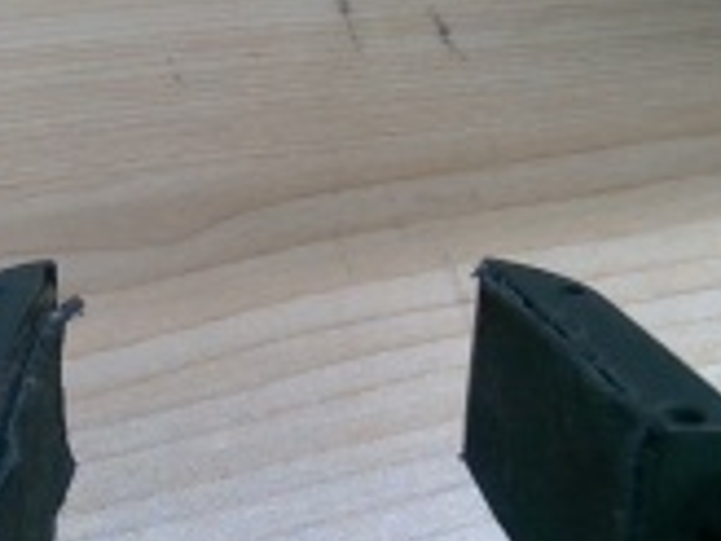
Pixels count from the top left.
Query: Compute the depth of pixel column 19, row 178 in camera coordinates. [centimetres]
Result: 18.8 cm
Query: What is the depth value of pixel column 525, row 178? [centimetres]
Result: 20.9 cm
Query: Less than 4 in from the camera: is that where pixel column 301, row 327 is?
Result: no
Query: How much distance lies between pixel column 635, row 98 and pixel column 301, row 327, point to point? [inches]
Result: 3.9 in
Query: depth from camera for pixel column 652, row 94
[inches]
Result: 9.1 in
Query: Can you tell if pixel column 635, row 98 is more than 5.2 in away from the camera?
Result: yes
